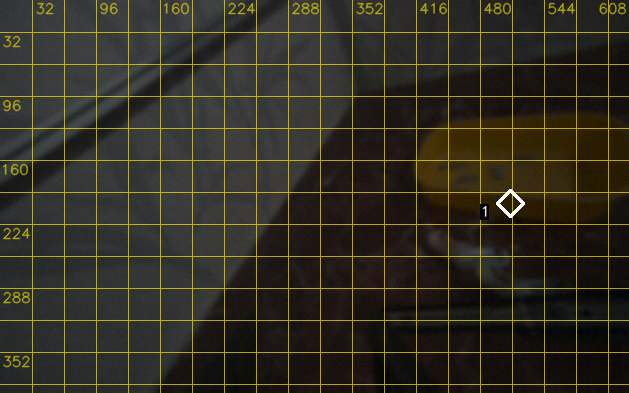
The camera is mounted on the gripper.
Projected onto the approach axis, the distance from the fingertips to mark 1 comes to 21.0 cm.
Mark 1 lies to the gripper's right.
